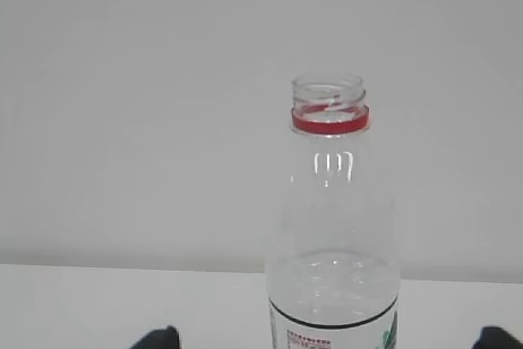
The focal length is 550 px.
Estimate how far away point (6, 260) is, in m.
0.56
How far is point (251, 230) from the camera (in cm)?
51.0
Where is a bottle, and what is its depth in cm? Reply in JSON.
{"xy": [332, 272], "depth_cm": 23.7}
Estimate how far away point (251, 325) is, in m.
0.44
